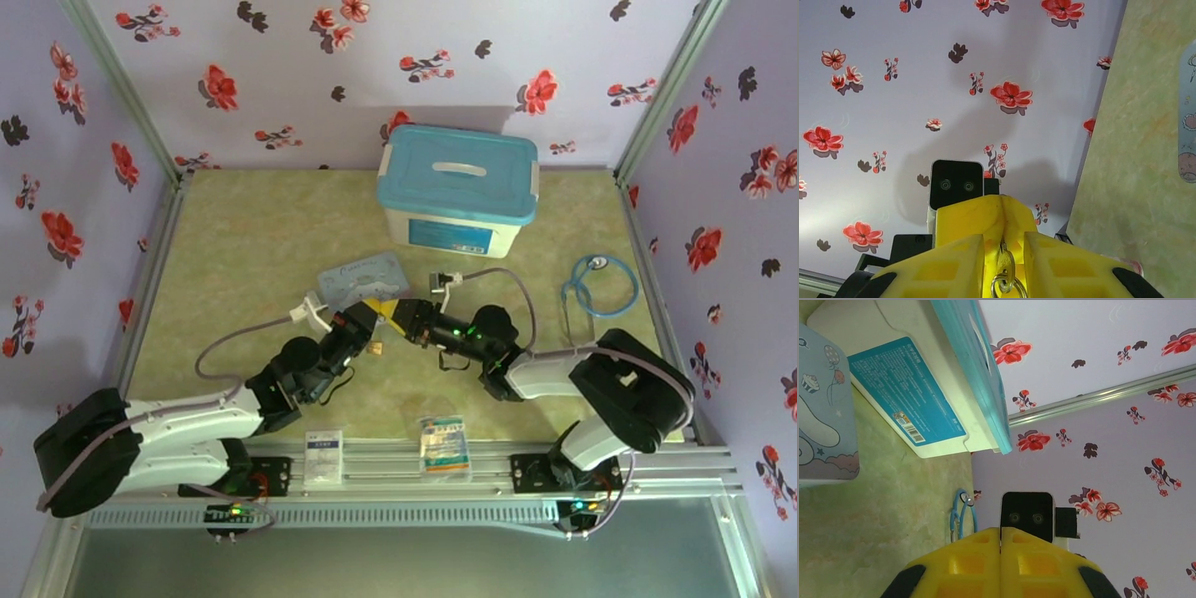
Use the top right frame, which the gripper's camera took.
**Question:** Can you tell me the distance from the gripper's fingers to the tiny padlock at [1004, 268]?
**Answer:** About 0.5 inches.

